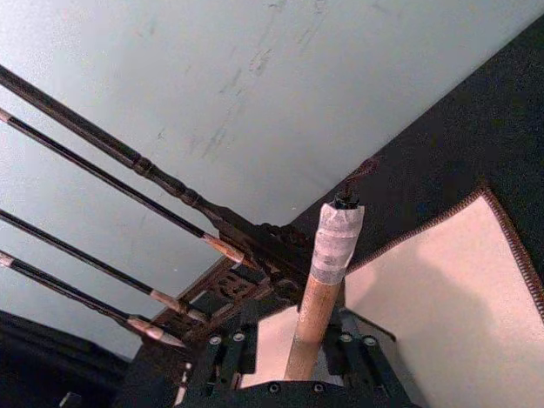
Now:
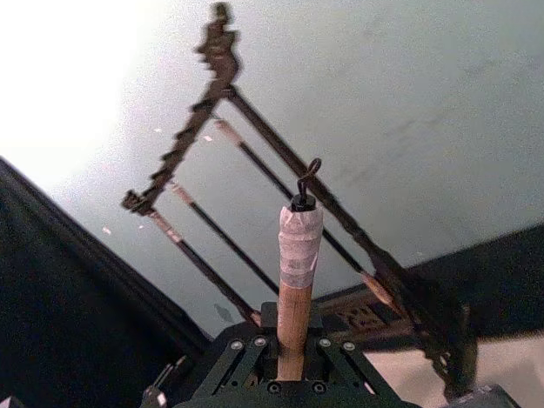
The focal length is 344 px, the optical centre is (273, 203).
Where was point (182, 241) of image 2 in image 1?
[14, 263]
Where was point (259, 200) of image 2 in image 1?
[120, 195]
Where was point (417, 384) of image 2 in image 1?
hidden
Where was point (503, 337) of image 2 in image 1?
[363, 263]
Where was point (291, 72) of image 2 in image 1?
[97, 38]
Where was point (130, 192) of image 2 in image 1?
out of view
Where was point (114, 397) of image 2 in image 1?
out of view
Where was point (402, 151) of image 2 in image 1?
[242, 105]
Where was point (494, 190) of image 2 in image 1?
[336, 125]
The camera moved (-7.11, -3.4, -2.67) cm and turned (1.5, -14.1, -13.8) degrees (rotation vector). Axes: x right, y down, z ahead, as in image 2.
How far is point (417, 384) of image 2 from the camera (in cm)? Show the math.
Match in image 1: hidden, so can't triangulate
Depth by eye ≈ 34.2 cm
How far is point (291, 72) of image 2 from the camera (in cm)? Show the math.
Match in image 1: (97, 38)
Lens distortion: small
With the camera's turn undone = (97, 38) rotated by (-1.5, 14.1, 13.8) degrees = (232, 36)
Parallax in x = 232 - 291 = -59 px
Pixels from centre = 232 - 273 = -41 px
Depth = (focal length * move right - pixels from centre * move ahead) / parallax = (344 * (-7.11) - (-41) * (-2.67)) / (-59) = (-2445.84 - 109.47) / (-59) = -2555.31 / (-59) = 43.3 cm
